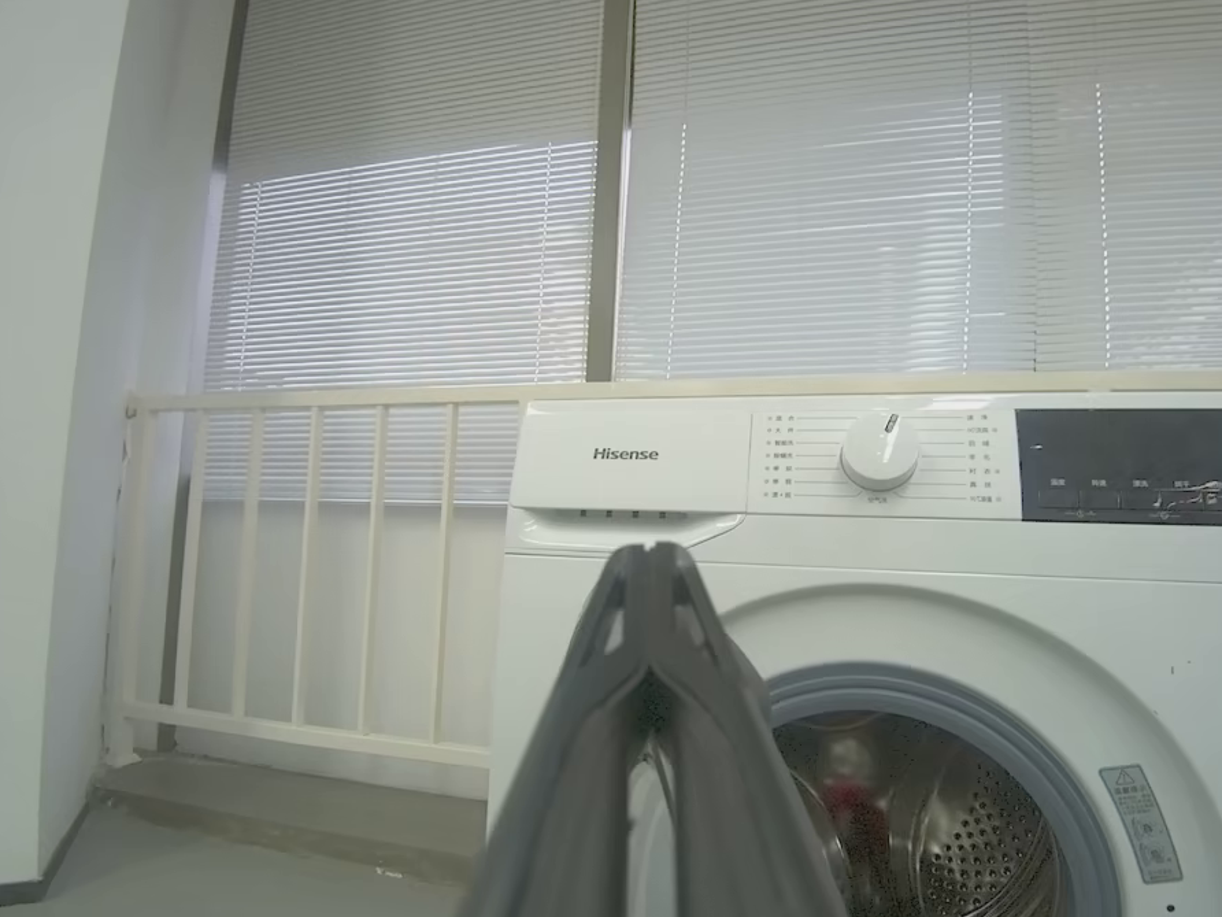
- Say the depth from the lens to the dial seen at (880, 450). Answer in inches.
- About 19.0in.
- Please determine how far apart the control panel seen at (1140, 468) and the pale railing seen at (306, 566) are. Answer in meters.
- About 1.581m.
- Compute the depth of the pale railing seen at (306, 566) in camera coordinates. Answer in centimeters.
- About 154.0cm.
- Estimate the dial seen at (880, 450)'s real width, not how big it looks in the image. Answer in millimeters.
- About 54mm.
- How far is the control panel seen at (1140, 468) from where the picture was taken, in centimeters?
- About 45.0cm.
